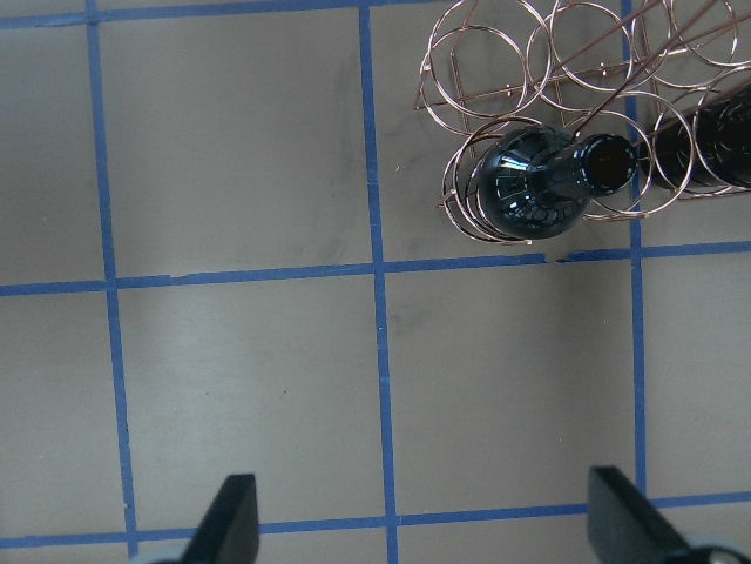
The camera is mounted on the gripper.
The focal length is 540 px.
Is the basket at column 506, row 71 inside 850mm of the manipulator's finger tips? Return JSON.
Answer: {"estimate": true}
